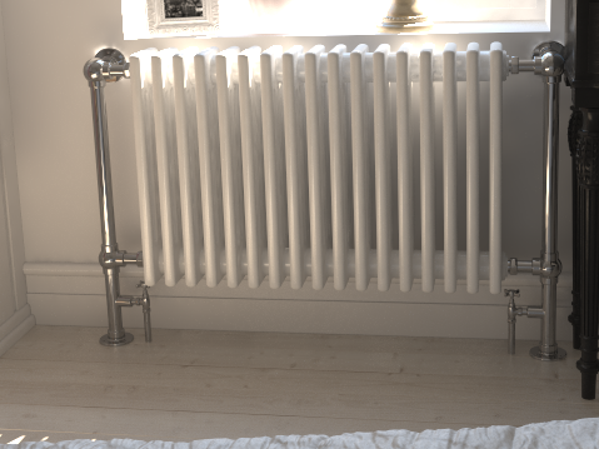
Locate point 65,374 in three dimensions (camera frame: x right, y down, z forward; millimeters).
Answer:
(-509, 325, 2422)

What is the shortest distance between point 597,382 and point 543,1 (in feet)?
2.93

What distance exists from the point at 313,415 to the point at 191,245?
0.49m

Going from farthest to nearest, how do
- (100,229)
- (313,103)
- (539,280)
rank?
(100,229)
(539,280)
(313,103)

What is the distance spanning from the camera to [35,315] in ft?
8.91

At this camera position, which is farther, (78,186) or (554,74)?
(78,186)

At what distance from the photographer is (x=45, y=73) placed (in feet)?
8.37

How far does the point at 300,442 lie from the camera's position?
3.10 feet

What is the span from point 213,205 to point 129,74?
13.5 inches

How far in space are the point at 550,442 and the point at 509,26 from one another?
170cm

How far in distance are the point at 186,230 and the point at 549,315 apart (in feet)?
2.65

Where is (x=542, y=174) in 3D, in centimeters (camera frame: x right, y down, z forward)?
(53, -11, 242)

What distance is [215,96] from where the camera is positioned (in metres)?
2.41

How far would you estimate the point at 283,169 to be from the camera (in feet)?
8.00

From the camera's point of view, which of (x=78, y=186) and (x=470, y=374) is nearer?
(x=470, y=374)

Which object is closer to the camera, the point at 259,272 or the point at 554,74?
the point at 554,74

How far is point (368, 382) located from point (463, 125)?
1.95 ft

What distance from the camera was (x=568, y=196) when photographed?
2422 mm

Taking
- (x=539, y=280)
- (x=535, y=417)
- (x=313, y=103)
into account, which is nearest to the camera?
(x=535, y=417)

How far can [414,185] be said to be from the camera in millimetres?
2475

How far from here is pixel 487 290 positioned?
2.50 metres

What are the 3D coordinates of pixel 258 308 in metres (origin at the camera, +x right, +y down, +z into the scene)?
(-0.10, 0.20, 2.61)

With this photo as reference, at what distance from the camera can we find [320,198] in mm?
2356
